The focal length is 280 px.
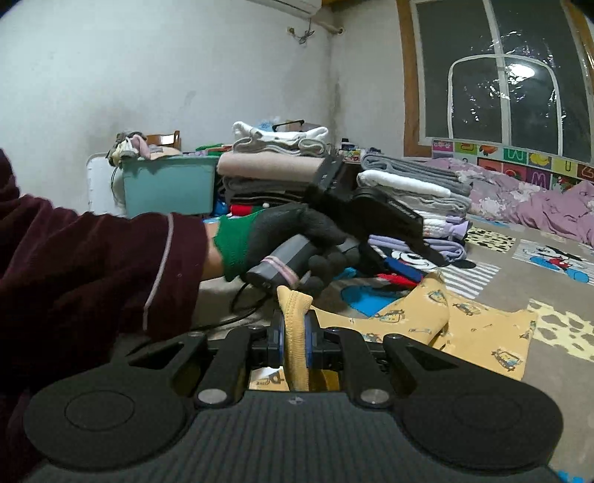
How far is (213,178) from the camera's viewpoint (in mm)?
1289

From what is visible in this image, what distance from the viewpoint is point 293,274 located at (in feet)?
0.86

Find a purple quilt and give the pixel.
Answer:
(538, 204)

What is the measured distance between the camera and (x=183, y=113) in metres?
1.48

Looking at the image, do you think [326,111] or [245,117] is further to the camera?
[326,111]

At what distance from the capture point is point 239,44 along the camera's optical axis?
1.55 metres

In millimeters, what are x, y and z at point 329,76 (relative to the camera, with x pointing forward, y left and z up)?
(2118, -324, 1563)

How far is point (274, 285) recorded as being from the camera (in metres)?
0.26

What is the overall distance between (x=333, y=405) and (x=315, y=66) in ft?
8.32

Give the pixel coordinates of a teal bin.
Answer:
(167, 190)

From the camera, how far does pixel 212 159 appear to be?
1.24 m

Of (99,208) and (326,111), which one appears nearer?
(99,208)

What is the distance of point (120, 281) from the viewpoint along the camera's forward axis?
20.2 cm

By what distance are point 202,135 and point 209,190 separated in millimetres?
571

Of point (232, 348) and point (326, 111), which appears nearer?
point (232, 348)

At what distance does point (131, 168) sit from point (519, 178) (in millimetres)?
2057

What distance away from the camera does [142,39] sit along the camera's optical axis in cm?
112.7

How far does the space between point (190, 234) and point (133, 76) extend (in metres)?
1.62

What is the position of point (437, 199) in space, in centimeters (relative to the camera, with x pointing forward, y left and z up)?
(48.9, -28.5, 10.1)

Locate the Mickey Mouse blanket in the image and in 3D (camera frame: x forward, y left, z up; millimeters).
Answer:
[498,282], at (362, -336, -53)
